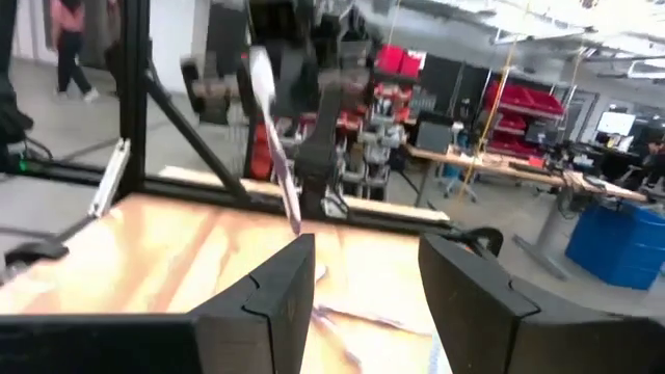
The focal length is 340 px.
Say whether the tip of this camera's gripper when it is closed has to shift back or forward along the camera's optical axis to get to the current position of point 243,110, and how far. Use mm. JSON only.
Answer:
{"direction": "forward", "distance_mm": 220}

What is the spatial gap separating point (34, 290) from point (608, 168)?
5.038 metres

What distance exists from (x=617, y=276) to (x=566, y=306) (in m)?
3.539

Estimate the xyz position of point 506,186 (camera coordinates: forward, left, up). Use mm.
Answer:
(4924, -2540, 23)

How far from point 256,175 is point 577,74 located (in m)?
4.910

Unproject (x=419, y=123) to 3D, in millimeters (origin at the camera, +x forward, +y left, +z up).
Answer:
(2261, -573, 438)

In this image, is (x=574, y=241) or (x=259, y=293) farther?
(x=574, y=241)

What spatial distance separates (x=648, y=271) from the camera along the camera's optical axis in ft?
8.797

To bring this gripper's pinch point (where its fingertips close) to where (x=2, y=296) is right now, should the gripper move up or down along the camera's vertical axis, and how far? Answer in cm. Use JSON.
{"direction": "down", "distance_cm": 10.2}

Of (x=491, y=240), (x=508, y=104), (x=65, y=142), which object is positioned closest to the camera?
(x=491, y=240)

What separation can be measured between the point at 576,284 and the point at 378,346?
292.7 centimetres

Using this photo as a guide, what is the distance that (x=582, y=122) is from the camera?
493.8 centimetres

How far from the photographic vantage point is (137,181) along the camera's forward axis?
66.0 centimetres

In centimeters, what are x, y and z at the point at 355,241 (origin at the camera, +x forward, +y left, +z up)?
(66.8, -4.3, -10.6)

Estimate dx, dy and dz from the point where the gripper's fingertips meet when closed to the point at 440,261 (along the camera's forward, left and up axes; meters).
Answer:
(-0.023, -0.017, 0.000)

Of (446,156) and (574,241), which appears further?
(574,241)

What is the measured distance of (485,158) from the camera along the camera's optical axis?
247.6 centimetres

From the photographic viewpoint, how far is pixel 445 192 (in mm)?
3924

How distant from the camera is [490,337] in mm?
65

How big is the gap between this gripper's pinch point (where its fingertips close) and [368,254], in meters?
0.532

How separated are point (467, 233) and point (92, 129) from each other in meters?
3.959

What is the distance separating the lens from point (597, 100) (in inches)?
190.51

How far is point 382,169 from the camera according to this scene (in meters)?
2.423

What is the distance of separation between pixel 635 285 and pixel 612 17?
11.483 ft

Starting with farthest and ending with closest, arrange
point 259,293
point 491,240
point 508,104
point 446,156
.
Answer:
point 508,104 > point 446,156 > point 491,240 > point 259,293

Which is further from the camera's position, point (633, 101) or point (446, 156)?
point (633, 101)

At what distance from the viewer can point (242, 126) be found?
2710 mm
